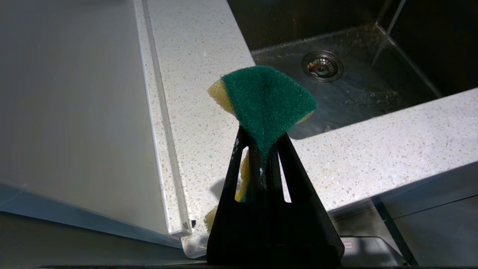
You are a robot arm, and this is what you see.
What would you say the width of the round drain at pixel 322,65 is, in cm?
11.7 centimetres
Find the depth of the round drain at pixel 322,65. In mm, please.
690 millimetres
